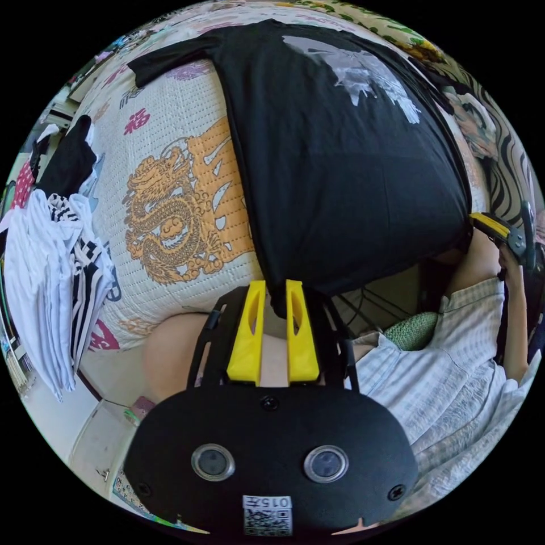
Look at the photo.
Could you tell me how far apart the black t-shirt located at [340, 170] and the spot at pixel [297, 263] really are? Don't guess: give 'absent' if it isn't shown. 0.148 metres or so.
